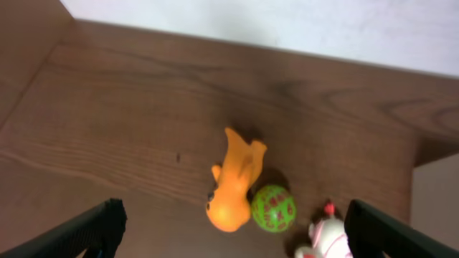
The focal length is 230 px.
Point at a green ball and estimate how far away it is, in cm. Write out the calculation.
Location: (273, 203)
Edge pixels: (273, 185), (273, 231)
Size in the image = 231 - 185 = 46 px
True size ≈ 6.4 cm
Depth = focal length * true size / size in the image = 230 * 6.4 / 46 = 32.0 cm
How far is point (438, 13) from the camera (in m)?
0.36
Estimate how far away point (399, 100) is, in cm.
45.5
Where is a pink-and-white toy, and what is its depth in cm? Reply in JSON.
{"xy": [327, 233], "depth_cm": 32.6}
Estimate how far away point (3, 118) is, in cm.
46.9
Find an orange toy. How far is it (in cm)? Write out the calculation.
Location: (228, 206)
Edge pixels: (221, 230), (243, 140)
Size in the image = sqrt((243 - 221)^2 + (230 - 140)^2) = 93 px
True size ≈ 13.6 cm
Depth = focal length * true size / size in the image = 230 * 13.6 / 93 = 33.6 cm
